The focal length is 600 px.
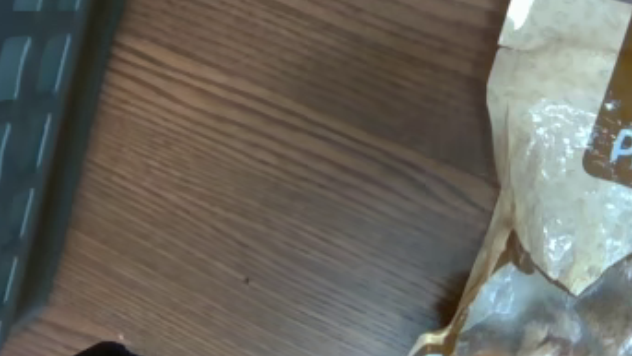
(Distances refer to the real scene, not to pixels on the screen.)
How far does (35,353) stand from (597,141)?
0.34 meters

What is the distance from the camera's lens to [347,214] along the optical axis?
290 mm

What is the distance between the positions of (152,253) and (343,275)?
10.7cm

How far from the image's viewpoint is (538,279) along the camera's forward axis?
232mm

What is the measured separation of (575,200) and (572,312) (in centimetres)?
4.7

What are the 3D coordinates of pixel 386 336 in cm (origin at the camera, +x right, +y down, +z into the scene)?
(3.5, 7.9, 29.6)

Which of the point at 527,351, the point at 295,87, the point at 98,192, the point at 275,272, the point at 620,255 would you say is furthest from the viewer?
the point at 98,192

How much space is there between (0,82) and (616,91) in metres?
0.22

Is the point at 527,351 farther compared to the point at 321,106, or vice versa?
the point at 321,106

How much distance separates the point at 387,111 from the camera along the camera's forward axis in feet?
0.89

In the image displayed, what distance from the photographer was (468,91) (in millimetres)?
256

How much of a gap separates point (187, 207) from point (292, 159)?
65 millimetres

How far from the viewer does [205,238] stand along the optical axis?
0.32m

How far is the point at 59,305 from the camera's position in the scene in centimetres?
36.9

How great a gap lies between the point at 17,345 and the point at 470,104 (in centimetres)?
30.2

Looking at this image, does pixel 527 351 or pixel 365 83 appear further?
pixel 365 83

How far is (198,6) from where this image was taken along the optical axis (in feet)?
0.97

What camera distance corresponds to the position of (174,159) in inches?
12.56

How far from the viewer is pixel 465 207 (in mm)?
267

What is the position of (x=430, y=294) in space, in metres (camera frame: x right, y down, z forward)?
(0.055, 0.056, 0.283)

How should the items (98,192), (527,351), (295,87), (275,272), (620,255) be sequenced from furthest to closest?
(98,192), (275,272), (295,87), (527,351), (620,255)

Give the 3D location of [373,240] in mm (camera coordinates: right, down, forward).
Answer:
(28, 30, 288)

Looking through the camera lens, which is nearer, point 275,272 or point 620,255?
point 620,255
